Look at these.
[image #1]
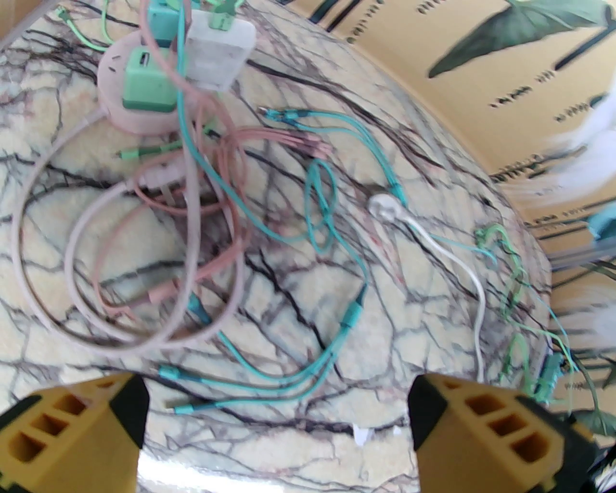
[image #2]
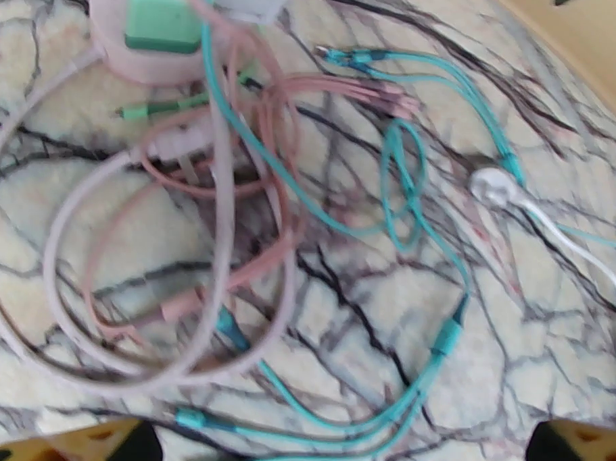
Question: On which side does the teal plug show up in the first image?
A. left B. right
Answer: A

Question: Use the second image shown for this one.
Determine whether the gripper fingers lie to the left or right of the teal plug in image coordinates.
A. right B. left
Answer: A

